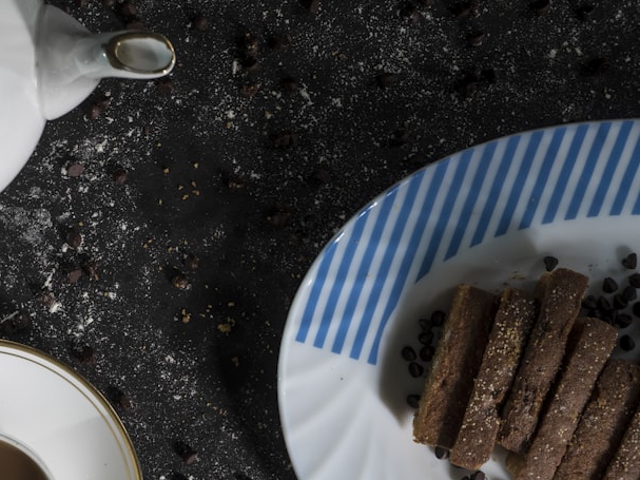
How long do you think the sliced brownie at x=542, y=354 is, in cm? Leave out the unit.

8.3

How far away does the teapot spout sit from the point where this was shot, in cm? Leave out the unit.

39.5

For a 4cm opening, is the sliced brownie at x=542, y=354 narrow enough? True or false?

True

